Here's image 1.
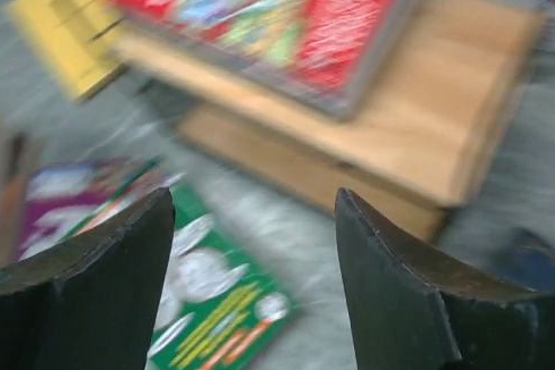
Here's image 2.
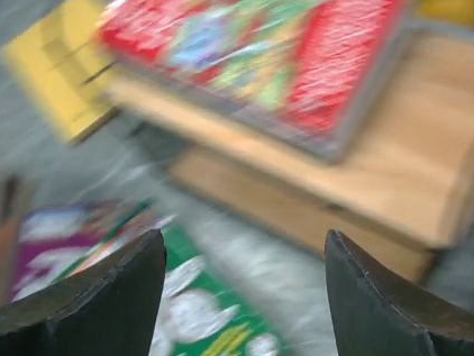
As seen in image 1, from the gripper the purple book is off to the left.
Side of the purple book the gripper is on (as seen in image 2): right
